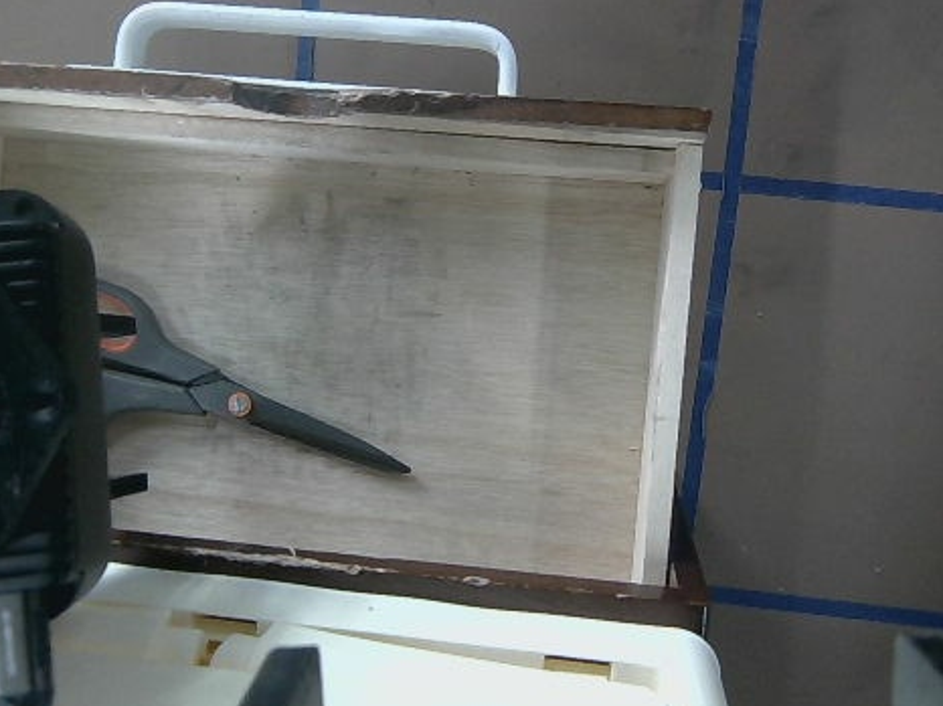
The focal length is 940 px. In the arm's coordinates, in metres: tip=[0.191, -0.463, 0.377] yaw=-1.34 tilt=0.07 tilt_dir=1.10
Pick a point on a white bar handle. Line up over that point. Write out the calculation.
White bar handle: pixel (152, 17)
Going straight down, the gripper lands at: (594, 413)
Gap right in the picture: about -0.175 m
Gap up in the picture: about 0.172 m
Picture right, in the arm's axes = (cos(yaw), sin(yaw)) = (cos(-1.34), sin(-1.34)) = (0.229, -0.973)
Picture up, in the arm's axes = (-sin(yaw), cos(yaw)) = (0.973, 0.229)
Move = gap right * picture right + gap up * picture up = -0.175 * (0.229, -0.973) + 0.172 * (0.973, 0.229) = (0.127, 0.210) m
Goal = tip + move = (0.191, -0.463) + (0.127, 0.210) = (0.318, -0.253) m
Length of the move = sqrt(0.127^2 + 0.210^2) = 0.245 m
Lined up to begin with (within 0.02 m)? 0.245 >= 0.02, so no
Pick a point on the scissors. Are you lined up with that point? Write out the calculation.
Scissors: pixel (148, 375)
Going straight down, the gripper lands at: (594, 413)
Gap right in the picture: about -0.195 m
Gap up in the picture: about 0.022 m
Picture right, in the arm's axes = (cos(yaw), sin(yaw)) = (cos(-1.34), sin(-1.34)) = (0.229, -0.973)
Picture up, in the arm's axes = (-sin(yaw), cos(yaw)) = (0.973, 0.229)
Move = gap right * picture right + gap up * picture up = -0.195 * (0.229, -0.973) + 0.022 * (0.973, 0.229) = (-0.023, 0.195) m
Goal = tip + move = (0.191, -0.463) + (-0.023, 0.195) = (0.168, -0.268) m
Length of the move = sqrt((-0.023)^2 + 0.195^2) = 0.196 m
Lined up (within 0.02 m)? 0.196 >= 0.02, so no
